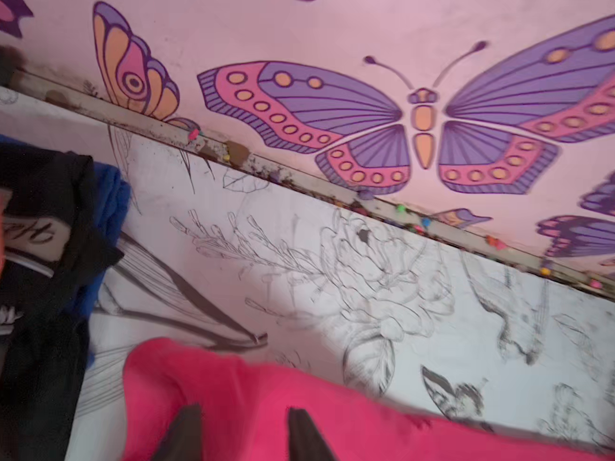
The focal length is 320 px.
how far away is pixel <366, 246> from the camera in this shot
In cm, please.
31.0
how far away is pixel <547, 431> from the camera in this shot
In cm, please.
32.5
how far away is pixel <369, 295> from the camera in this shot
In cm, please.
29.2
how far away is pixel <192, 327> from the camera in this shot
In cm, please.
21.8
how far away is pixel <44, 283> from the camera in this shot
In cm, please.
14.5
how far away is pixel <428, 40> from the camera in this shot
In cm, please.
21.7
